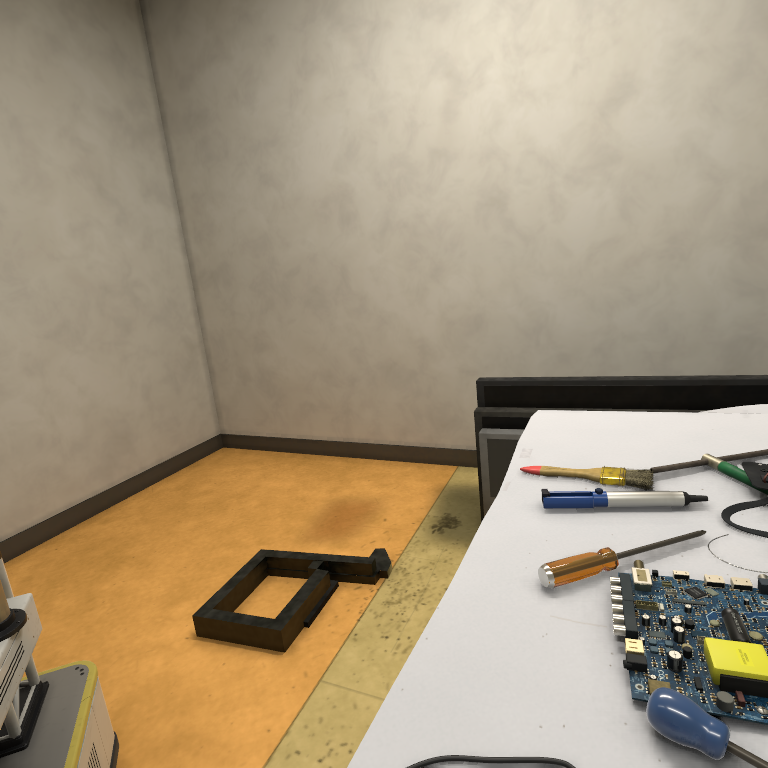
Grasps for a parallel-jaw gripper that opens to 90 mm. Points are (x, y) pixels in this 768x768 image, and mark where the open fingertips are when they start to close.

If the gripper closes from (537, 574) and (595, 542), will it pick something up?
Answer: No

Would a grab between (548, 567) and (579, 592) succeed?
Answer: Yes

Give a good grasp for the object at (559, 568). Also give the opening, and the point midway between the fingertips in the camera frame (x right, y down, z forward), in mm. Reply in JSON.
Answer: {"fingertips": [[535, 582], [623, 568]], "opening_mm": 90, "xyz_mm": [191, 187, 515]}

